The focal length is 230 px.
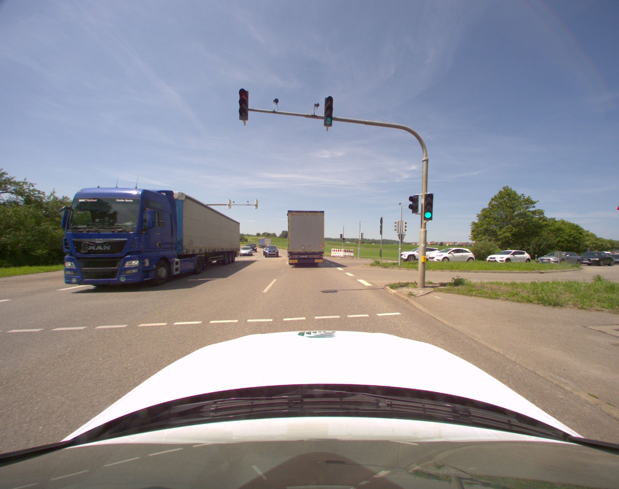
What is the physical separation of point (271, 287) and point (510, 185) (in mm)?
41321

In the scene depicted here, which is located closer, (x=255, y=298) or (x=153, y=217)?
(x=255, y=298)

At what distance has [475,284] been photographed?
759cm

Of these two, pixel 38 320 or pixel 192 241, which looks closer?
pixel 38 320

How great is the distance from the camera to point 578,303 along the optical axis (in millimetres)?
5431

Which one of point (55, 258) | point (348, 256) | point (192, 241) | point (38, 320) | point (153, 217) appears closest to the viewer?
point (38, 320)

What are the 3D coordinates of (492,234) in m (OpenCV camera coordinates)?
(26.68, -1.28, 34.56)

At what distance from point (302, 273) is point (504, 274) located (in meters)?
11.6

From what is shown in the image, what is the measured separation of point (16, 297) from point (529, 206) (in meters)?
47.5

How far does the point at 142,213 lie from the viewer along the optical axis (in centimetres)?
871

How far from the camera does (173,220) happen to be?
10.1 m

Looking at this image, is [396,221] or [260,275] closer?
[260,275]

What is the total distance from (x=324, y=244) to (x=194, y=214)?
8103 mm

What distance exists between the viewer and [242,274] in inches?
498

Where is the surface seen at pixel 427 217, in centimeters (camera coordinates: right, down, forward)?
(369, -82, 751)

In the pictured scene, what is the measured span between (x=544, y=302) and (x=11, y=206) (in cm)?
2966

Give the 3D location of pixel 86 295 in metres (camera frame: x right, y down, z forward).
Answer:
(-7.36, 1.69, 7.49)

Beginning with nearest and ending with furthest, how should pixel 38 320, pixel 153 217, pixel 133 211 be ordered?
pixel 38 320 → pixel 133 211 → pixel 153 217

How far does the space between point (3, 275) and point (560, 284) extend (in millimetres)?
23170

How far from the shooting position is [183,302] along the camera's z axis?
6401mm

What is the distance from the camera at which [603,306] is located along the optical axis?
524cm

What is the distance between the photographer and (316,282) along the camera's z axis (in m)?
9.82

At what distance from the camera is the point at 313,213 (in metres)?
15.9
